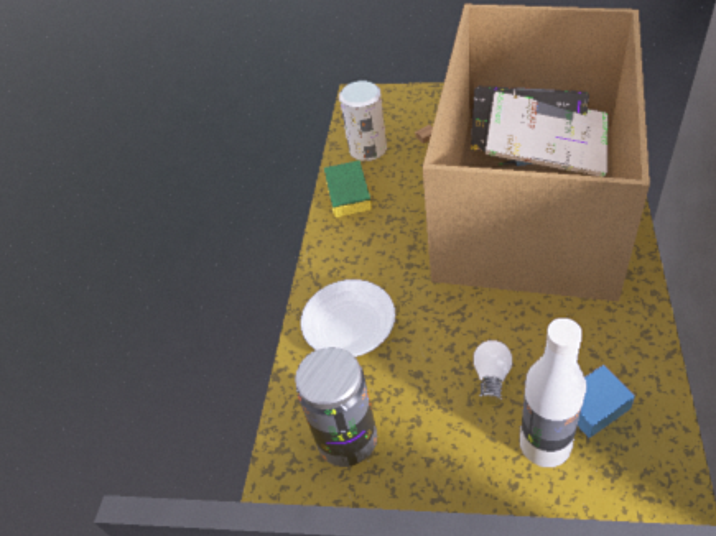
Between the book at (547, 135) and the jar at (336, 406), the one that comes first in depth is the jar.
Of point (346, 420) and the sponge at (348, 188), the lower depth value goes to point (346, 420).
Along the camera's viewing axis, the can at (364, 120) is 108.7 centimetres out.
The range from the camera to point (624, 64) is 101.9 centimetres.
Measured from the camera, point (407, 73) is 273.4 centimetres away.
Point (109, 150) and point (560, 273) differ in depth, and the closer of them is point (560, 273).
Point (604, 115) sits 102.7 centimetres from the camera.
